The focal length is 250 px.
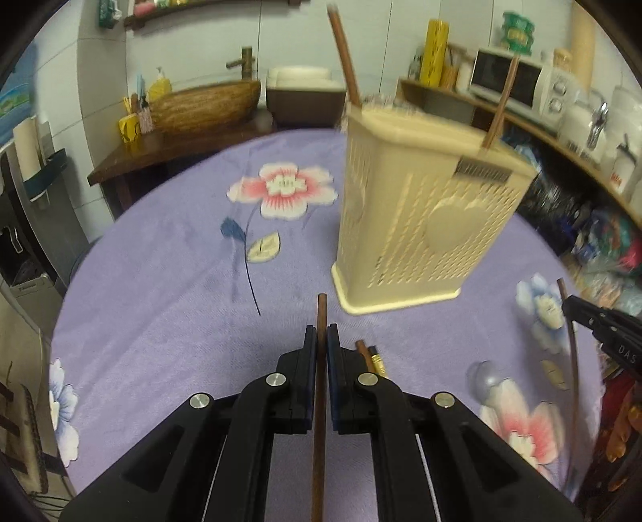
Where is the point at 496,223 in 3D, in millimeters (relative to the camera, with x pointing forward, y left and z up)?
(157, -138, 36)

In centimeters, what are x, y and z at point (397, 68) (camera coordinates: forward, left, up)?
(88.5, -37.7, 100.5)

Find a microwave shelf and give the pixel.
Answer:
(535, 132)

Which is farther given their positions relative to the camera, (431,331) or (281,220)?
(281,220)

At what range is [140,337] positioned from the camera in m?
0.170

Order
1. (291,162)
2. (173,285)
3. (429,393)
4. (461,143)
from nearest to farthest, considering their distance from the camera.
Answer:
(461,143) → (429,393) → (173,285) → (291,162)

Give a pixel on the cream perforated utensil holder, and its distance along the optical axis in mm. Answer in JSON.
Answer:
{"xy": [425, 225], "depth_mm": 146}

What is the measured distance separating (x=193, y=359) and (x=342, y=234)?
0.160 m

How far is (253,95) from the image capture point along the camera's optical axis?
1.946 ft

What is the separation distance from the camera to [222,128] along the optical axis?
1.965 feet

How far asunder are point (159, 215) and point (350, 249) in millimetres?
279

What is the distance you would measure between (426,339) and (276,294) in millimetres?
141

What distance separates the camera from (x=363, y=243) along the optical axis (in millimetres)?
157

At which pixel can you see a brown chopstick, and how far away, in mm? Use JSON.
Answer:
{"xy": [321, 309], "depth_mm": 144}

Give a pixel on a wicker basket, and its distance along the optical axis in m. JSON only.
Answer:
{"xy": [205, 105], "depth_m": 0.500}

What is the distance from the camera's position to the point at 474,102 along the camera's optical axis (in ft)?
2.002

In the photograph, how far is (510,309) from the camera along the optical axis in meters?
0.227

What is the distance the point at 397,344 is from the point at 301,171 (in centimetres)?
31.4

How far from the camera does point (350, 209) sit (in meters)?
0.170

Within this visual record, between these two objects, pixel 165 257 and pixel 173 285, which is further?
pixel 165 257

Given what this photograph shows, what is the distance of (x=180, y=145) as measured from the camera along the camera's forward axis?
530 mm
